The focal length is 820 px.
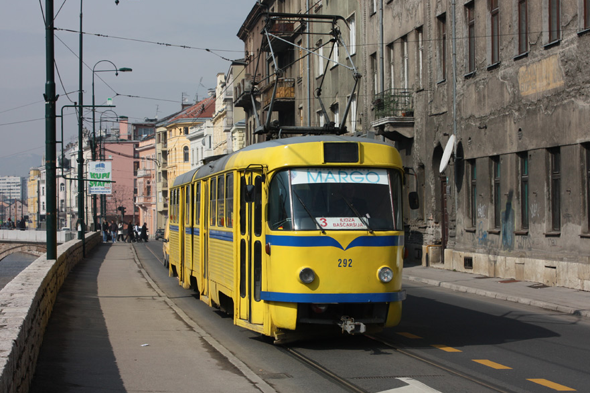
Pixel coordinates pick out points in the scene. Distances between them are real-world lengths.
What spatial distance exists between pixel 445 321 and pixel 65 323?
646 centimetres

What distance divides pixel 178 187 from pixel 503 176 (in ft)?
32.0

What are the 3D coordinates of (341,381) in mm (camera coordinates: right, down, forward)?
(515, 2060, 9139)

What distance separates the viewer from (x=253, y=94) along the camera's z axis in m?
21.2

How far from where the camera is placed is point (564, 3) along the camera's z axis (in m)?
20.6

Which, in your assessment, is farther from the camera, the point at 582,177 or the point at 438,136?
the point at 438,136

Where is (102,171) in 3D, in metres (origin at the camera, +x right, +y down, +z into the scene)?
(-10.39, -1.34, 44.21)

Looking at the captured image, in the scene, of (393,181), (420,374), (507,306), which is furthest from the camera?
(507,306)

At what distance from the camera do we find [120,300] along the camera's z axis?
18.2 metres

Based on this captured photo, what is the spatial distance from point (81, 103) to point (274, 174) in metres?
31.8

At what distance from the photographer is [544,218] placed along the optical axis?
21.9 meters

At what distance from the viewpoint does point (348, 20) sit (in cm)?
3909

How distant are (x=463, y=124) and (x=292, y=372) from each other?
738 inches

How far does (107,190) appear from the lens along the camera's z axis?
153ft

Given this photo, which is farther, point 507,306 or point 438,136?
point 438,136

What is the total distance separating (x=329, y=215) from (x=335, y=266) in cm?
70

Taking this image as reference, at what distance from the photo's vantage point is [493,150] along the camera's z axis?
24.9 m

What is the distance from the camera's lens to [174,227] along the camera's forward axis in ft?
73.6

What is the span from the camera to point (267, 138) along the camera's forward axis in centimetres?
1572

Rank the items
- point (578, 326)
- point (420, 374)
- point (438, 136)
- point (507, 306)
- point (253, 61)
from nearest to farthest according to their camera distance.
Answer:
1. point (420, 374)
2. point (578, 326)
3. point (507, 306)
4. point (438, 136)
5. point (253, 61)

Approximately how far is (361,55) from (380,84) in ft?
10.7

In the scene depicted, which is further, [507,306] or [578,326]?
[507,306]

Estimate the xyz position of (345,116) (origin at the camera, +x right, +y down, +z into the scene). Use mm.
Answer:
(1073, -1716, 17461)
